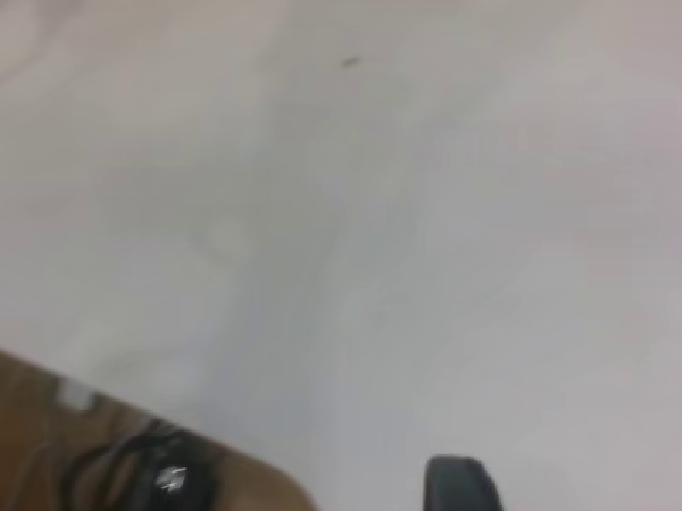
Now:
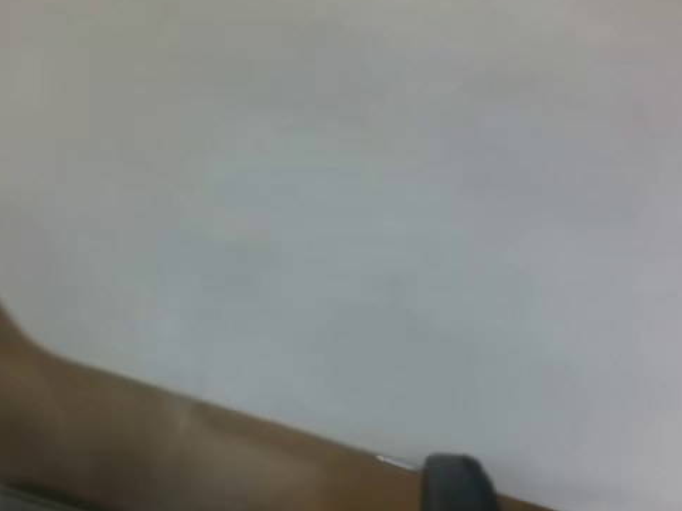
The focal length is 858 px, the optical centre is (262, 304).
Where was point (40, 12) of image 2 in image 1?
[362, 252]
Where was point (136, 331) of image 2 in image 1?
out of view
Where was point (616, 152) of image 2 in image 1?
out of view
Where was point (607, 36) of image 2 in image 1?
out of view
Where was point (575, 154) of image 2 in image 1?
out of view
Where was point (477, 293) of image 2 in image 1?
out of view
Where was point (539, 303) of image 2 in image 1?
out of view
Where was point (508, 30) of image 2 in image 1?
out of view
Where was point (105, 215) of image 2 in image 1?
[411, 432]
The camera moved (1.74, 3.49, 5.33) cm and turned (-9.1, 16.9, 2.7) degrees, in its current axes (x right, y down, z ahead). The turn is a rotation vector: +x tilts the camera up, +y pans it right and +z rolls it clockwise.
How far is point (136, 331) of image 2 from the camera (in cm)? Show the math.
Same point in image 1: out of view, so can't triangulate
Depth ≈ 39.5 cm
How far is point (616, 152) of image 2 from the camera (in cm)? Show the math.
Same point in image 1: out of view, so can't triangulate
Depth ≈ 40.2 cm
